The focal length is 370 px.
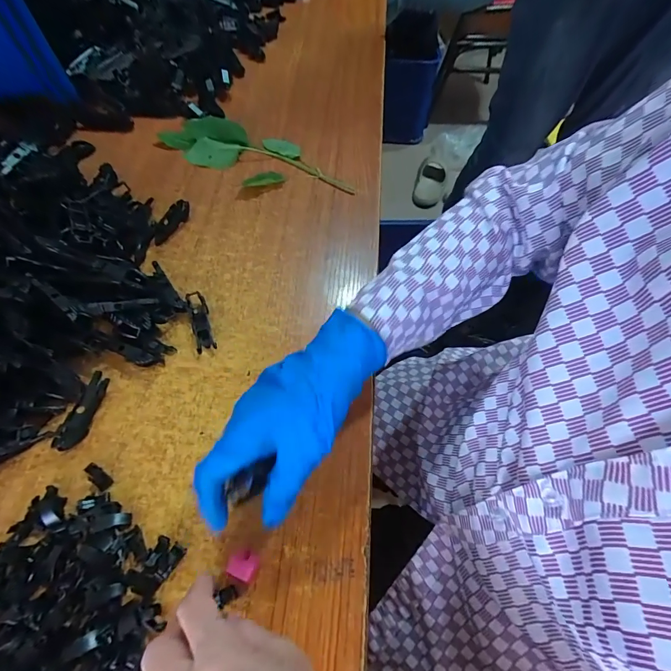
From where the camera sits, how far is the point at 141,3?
2.051 ft

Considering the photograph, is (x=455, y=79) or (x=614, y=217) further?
(x=455, y=79)

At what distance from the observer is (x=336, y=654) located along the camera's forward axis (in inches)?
10.47

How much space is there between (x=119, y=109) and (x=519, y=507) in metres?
0.750

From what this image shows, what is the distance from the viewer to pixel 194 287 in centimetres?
42.8

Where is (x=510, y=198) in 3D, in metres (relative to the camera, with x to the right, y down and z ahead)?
(0.143, -0.112, 0.299)

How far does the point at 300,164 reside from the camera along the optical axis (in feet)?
1.751

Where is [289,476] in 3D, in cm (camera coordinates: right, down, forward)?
(-3.2, 9.8, 25.4)

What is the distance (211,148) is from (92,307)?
29.9cm

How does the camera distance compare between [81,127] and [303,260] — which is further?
[81,127]

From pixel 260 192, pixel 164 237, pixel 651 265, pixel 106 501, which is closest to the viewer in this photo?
pixel 651 265

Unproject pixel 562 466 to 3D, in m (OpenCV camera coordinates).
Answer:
(0.129, 0.075, 0.209)

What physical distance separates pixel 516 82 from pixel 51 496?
0.899m

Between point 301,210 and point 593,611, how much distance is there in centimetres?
45.9

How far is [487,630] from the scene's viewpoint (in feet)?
1.002

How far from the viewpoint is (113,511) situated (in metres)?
0.301

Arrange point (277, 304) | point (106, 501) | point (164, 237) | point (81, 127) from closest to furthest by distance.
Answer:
1. point (106, 501)
2. point (277, 304)
3. point (164, 237)
4. point (81, 127)

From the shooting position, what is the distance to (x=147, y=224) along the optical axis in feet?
1.514

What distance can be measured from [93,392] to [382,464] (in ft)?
1.037

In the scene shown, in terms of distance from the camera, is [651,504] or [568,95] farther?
[568,95]

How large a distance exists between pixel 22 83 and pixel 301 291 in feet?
1.731

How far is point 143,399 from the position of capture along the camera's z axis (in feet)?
1.174

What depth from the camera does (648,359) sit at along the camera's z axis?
0.599ft
